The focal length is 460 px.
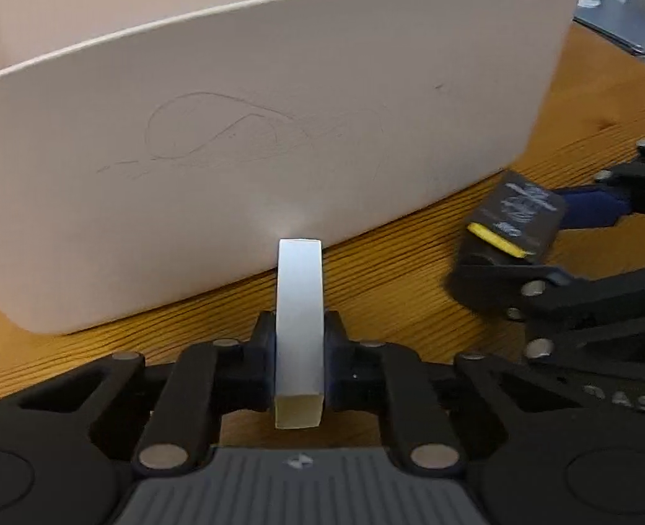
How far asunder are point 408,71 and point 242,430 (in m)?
0.127

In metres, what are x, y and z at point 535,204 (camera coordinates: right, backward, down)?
(0.083, -0.166, -0.021)

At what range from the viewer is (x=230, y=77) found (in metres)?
0.100

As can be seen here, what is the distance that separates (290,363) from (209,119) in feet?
0.233

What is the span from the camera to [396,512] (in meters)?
0.053

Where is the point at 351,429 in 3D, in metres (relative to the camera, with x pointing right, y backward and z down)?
(0.010, -0.150, 0.057)

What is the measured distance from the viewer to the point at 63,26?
22.2 centimetres

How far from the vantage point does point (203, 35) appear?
0.088 m

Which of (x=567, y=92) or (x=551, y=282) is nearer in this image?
(x=551, y=282)

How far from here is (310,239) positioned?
6.32 inches

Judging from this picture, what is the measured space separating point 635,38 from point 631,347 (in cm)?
62.2

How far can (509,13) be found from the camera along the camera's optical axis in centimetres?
12.8

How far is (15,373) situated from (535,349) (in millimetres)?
191

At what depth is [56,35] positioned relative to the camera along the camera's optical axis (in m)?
0.223

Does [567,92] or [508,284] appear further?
[567,92]

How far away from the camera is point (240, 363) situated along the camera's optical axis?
0.105 metres

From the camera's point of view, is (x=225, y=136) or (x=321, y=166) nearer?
(x=225, y=136)

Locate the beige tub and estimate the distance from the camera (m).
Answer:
(238, 153), 0.121 m
